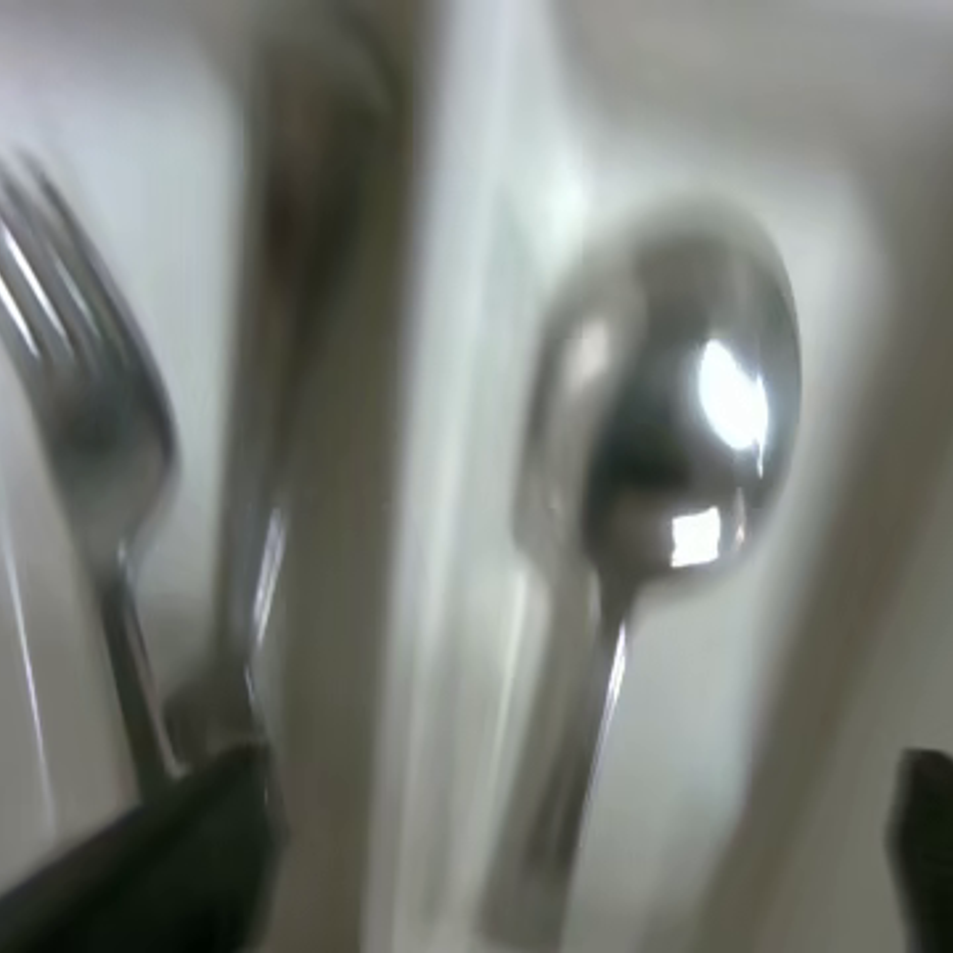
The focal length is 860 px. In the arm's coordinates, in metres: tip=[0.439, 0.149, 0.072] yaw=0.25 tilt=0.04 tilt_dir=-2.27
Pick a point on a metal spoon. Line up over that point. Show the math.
Metal spoon: at (668, 374)
Where the gripper would land: (590, 480)
Offset right in the picture ≈ 0.014 m
Offset up in the picture ≈ 0.021 m
Picture right, in the arm's axes = (cos(yaw), sin(yaw)) = (cos(0.25), sin(0.25)) = (0.969, 0.247)
Picture up, in the arm's axes = (-sin(yaw), cos(yaw)) = (-0.247, 0.969)
Move = offset right * picture right + offset up * picture up = 0.014 * (0.969, 0.247) + 0.021 * (-0.247, 0.969) = (0.008, 0.024) m
Target = tip + move = (0.439, 0.149) + (0.008, 0.024) = (0.447, 0.173) m
Length of the move = sqrt(0.008^2 + 0.024^2) = 0.025 m
Lined up already (within 0.02 m)? 0.025 >= 0.02, so no
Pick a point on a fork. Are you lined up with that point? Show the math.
Fork: at (72, 342)
Where the gripper would land: (590, 480)
Offset right in the picture ≈ -0.094 m
Offset up in the picture ≈ 0.026 m
Picture right, in the arm's axes = (cos(yaw), sin(yaw)) = (cos(0.25), sin(0.25)) = (0.969, 0.247)
Picture up, in the arm's axes = (-sin(yaw), cos(yaw)) = (-0.247, 0.969)
Move = offset right * picture right + offset up * picture up = -0.094 * (0.969, 0.247) + 0.026 * (-0.247, 0.969) = (-0.098, 0.002) m
Target = tip + move = (0.439, 0.149) + (-0.098, 0.002) = (0.341, 0.151) m
Length of the move = sqrt((-0.098)^2 + 0.002^2) = 0.098 m
Lined up (within 0.02 m)? 0.098 >= 0.02, so no
